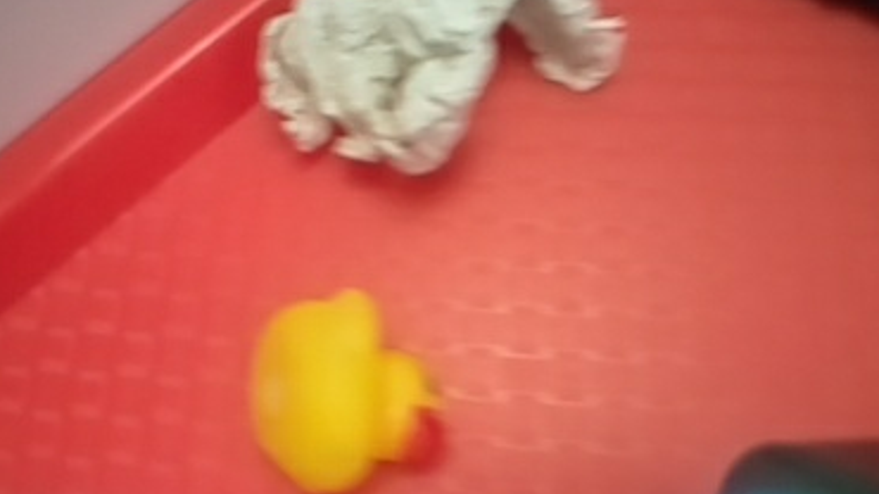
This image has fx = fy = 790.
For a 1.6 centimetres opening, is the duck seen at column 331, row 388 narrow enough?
No

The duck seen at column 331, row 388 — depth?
12.2 centimetres or so.

